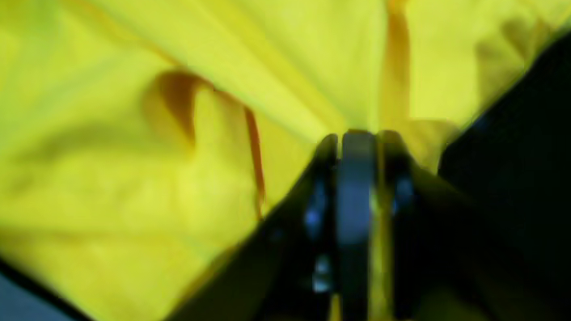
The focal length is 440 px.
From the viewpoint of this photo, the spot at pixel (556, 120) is 0.145 metres away.
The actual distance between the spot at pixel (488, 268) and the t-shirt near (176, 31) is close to 0.128 metres.
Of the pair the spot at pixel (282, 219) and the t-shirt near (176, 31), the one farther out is the t-shirt near (176, 31).
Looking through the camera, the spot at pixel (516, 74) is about 0.145 metres away.
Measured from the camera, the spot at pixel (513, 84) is 0.146 metres away.
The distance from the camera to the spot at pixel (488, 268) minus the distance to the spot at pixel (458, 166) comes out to -0.091 metres.
